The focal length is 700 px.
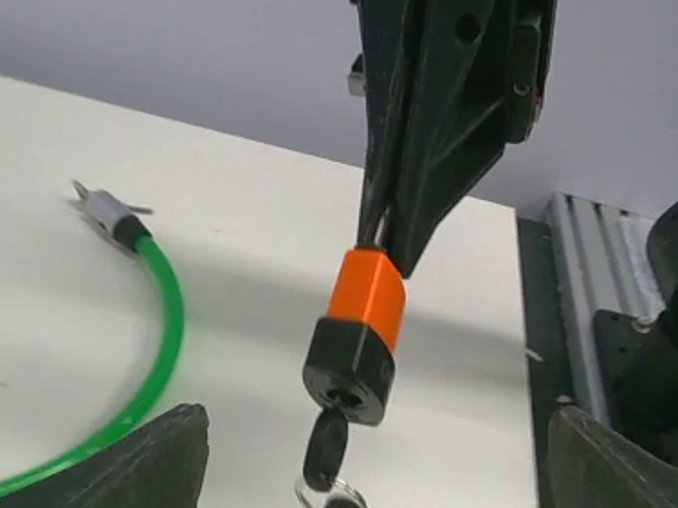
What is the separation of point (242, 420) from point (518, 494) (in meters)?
0.157

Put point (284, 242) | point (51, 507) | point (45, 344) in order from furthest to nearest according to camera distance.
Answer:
1. point (284, 242)
2. point (45, 344)
3. point (51, 507)

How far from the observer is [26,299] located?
434mm

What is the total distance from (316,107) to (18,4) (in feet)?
0.965

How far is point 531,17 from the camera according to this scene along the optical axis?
24.8 cm

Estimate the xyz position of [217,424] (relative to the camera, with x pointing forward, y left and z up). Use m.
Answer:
(0.376, 0.065, -0.092)

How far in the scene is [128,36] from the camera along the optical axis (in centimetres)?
70.9

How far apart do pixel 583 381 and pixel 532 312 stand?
0.298ft

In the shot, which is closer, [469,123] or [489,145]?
[469,123]

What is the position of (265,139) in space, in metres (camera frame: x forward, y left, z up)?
(0.736, 0.073, 0.114)

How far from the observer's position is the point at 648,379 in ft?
1.382

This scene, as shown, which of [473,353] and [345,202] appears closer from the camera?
[473,353]

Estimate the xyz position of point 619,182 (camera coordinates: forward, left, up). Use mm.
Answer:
(701, -284, 72)

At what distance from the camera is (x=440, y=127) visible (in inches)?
9.12

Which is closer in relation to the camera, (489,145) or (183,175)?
(489,145)

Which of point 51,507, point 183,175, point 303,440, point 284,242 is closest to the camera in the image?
point 51,507

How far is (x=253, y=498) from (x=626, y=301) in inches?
14.55

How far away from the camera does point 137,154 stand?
2.020 ft

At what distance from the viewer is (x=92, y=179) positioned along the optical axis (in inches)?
22.30

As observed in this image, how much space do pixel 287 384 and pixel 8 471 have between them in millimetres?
152

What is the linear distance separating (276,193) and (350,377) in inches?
16.69

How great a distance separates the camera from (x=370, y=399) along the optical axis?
0.198 m

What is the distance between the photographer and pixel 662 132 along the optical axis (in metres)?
0.669
